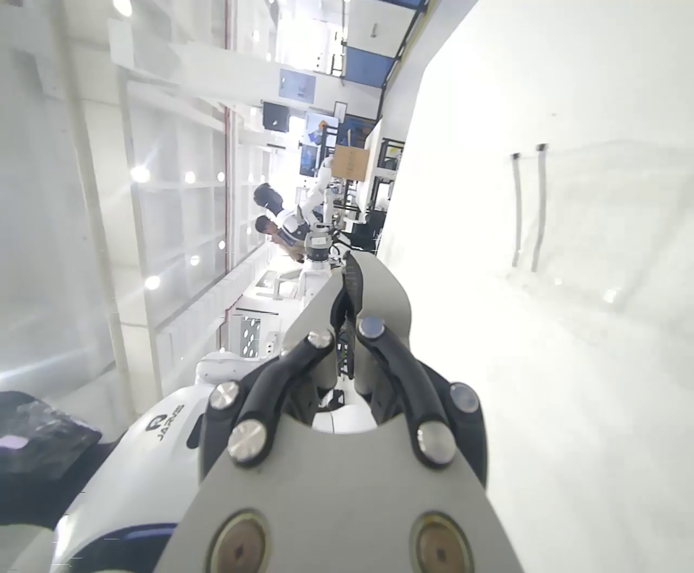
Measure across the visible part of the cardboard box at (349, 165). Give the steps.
Actual size ~ 22.9 cm
Edge pixels: (347, 178), (353, 147)
Apparent size = sqrt((353 - 347)**2 + (178 - 147)**2) = 32 px
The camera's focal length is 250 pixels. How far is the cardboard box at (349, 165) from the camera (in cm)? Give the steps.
Distance = focal length * actual size / apparent size = 250 * 22.9 / 32 = 178.9 cm
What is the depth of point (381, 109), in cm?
496.9
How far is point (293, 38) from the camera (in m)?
4.496
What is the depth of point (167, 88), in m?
3.248
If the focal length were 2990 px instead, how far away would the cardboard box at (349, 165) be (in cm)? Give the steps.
Distance = focal length * actual size / apparent size = 2990 * 22.9 / 32 = 2139.7 cm
